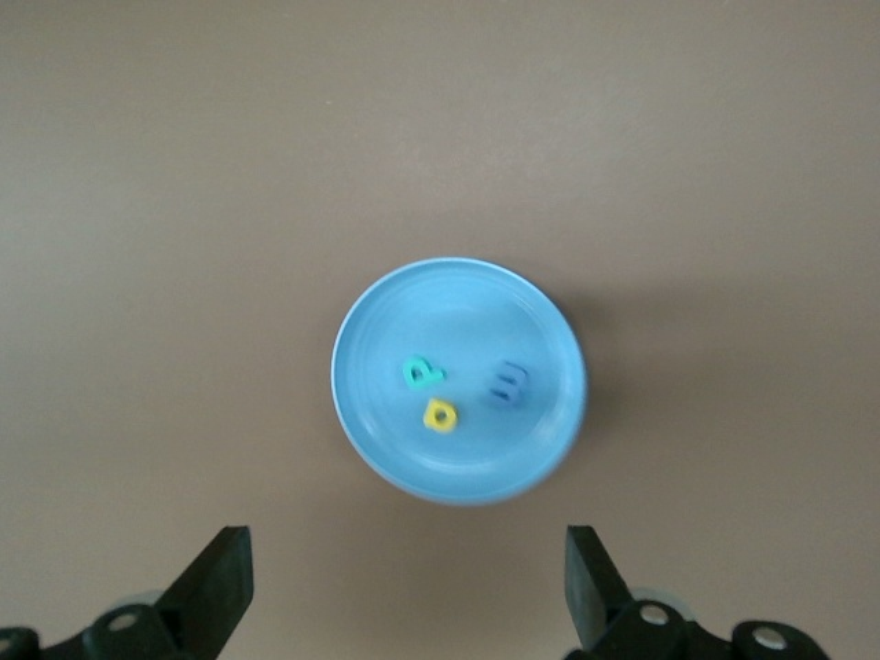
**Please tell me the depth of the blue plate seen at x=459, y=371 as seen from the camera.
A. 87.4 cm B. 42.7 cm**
B. 42.7 cm

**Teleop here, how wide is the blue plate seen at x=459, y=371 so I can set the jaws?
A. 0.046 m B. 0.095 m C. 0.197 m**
C. 0.197 m

